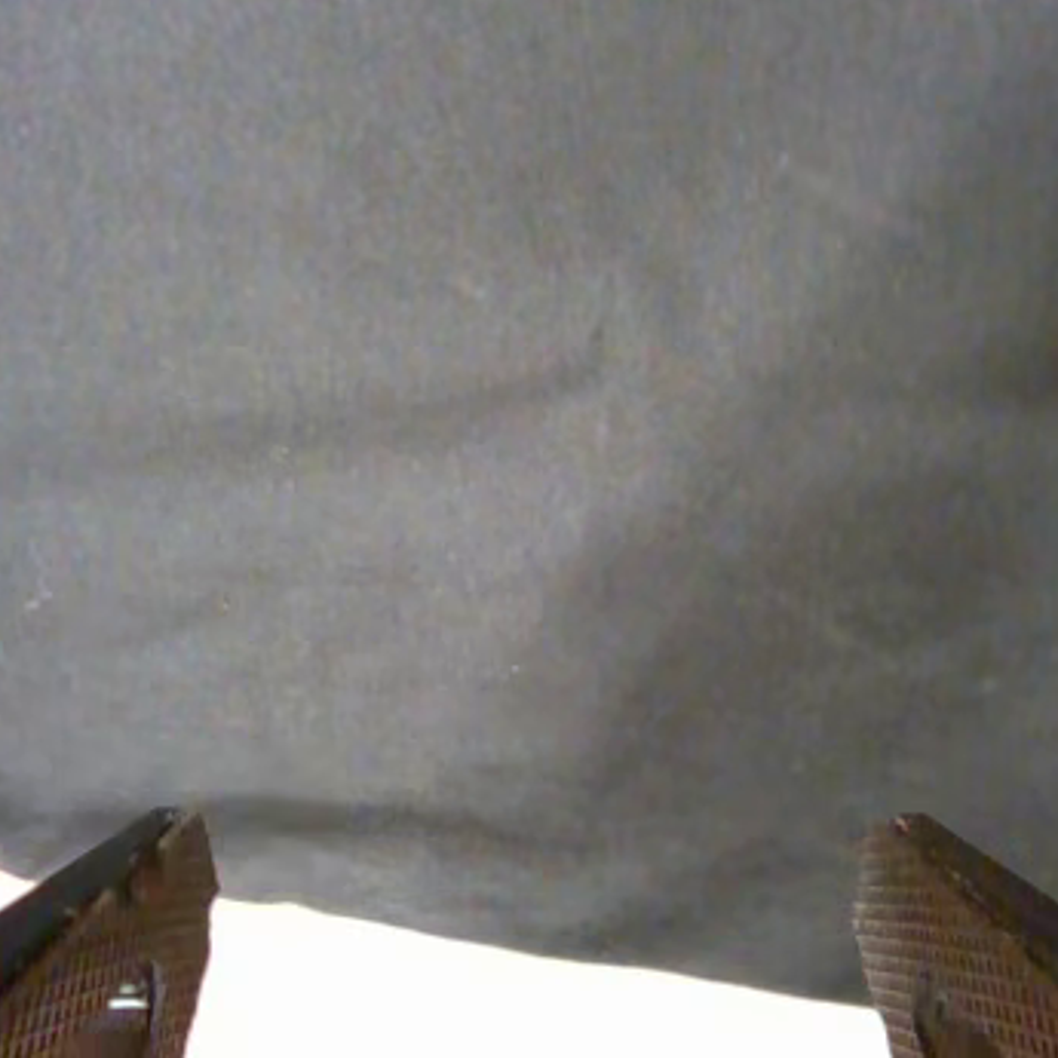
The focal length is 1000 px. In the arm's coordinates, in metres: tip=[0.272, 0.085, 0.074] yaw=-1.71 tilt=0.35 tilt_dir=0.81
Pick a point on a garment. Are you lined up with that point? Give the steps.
Garment: pixel (547, 424)
Where the gripper would land: (672, 599)
Error right in the image ≈ -0.022 m
Error up in the image ≈ 0.029 m
Image right, in the arm's axes = (cos(yaw), sin(yaw)) = (cos(-1.71), sin(-1.71)) = (-0.139, -0.990)
Image up, in the arm's axes = (-sin(yaw), cos(yaw)) = (0.990, -0.139)
Move = error right · image right + error up · image up = -0.022 · (-0.139, -0.990) + 0.029 · (0.990, -0.139) = (0.032, 0.018) m
New position = tip + move = (0.272, 0.085) + (0.032, 0.018) = (0.304, 0.103) m
Distance to move = √(0.032² + 0.018²) = 0.037 m
Lined up (within 0.02 m)? 0.037 ≥ 0.02, so no
